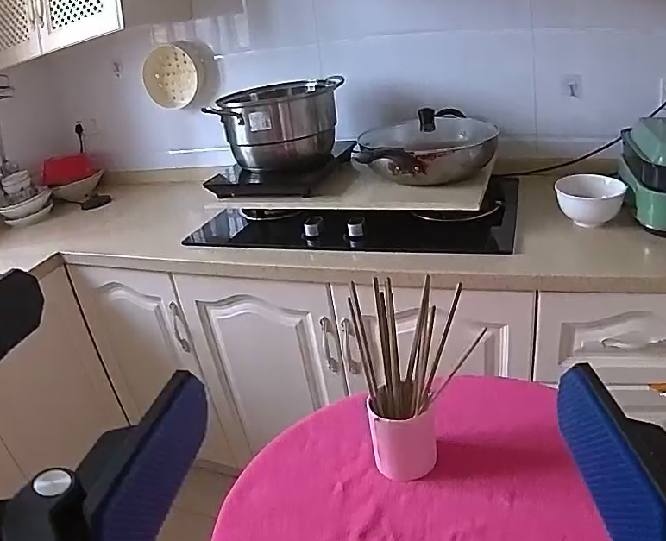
Looking at this photo, what's the depth of the point at (173, 128)? I need it in mm. Roughly is fine.
1715 mm.
Find the distance between the point at (47, 34) and the camera. I need it in mm. Roughly is fine.
I'd estimate 1347 mm.
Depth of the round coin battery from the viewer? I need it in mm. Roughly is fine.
The camera can't see the round coin battery from here.
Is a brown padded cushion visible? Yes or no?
no
